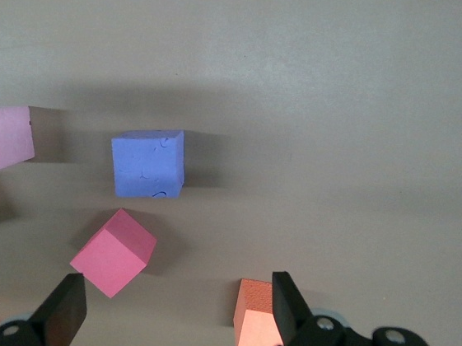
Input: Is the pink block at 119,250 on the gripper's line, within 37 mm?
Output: No
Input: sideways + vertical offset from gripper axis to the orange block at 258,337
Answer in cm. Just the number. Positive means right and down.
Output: +7.5, +15.2
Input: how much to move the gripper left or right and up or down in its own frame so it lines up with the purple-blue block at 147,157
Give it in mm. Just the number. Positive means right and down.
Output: -38, -46
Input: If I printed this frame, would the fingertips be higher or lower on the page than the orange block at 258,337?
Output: Higher
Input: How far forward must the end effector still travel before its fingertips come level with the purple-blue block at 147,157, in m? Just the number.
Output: 0.148
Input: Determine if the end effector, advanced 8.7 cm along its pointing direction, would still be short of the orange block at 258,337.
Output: Yes
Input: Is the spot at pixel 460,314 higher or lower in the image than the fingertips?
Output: Lower
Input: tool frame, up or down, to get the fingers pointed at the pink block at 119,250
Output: down
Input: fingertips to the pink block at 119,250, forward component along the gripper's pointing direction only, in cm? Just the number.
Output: 16.1
